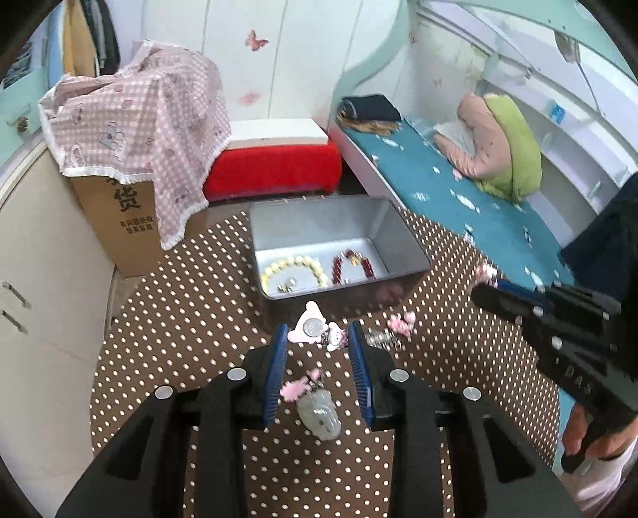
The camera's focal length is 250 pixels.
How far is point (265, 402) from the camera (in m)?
0.07
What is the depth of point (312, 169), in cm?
128.0
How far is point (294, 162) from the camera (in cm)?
120.9
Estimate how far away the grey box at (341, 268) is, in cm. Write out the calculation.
Real span ≈ 11.4 cm
Edge pixels: (333, 197), (348, 317)
Span in the image = √((348 − 333)² + (317 − 197)²) = 121 px
Depth = focal length × real span / span in the image = 250 × 11.4 / 121 = 23.6 cm
